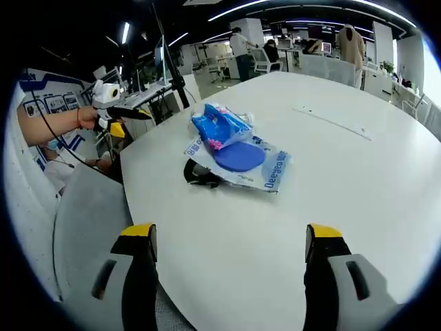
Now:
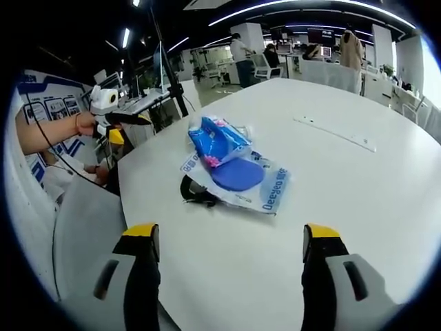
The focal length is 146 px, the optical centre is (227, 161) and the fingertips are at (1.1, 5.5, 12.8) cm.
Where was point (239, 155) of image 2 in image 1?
[240, 139]
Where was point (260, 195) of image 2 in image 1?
[261, 175]
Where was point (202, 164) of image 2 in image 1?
[206, 148]
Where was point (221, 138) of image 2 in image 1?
[224, 123]
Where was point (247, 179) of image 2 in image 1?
[249, 161]
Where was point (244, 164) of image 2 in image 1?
[246, 147]
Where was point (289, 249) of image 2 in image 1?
[291, 227]
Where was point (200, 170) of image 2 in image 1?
[204, 154]
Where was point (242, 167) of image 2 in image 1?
[244, 150]
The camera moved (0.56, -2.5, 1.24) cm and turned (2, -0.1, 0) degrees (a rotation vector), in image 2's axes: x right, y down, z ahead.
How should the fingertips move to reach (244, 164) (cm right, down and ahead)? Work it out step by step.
In image 1: (246, 147)
Lens distortion: small
Corrected for the turn = (246, 147) rotated by (-2, 0.1, 0) degrees = (246, 152)
Shift in y = 152 - 164 = -12 px
Pixels from centre = 152 - 161 = -9 px
Depth = (focal length · move down - pixels from centre · move ahead) / shift = (146 · (-2.5) - (-9) · 1.24) / (-12) = (-365 - (-11.16)) / (-12) = -353.84 / (-12) = 29.5 cm
Right of the camera = (x - centre x) · depth / focal length = (244 - 227) · 29.5 / 146 = 3.4 cm
Down from the camera = (y - centre y) · depth / focal length = (164 - 161) · 29.5 / 146 = 0.6 cm
Offset = (right, down, depth) - fingertips = (3.4, 0.6, 29.5) - (1.1, 5.5, 12.8) = (2.3, -4.9, 16.7) cm
Between the fingers? no
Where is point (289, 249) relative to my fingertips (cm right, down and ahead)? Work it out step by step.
In image 1: (291, 227)
Lens distortion: too large to triangulate
Depth ≈ 17.7 cm
Right of the camera ≈ 9.4 cm
Down from the camera ≈ 13.4 cm
Offset = (right, down, depth) - fingertips = (9.4, 13.4, 17.7) - (1.1, 5.5, 12.8) = (8.3, 7.9, 4.9) cm
Between the fingers? no
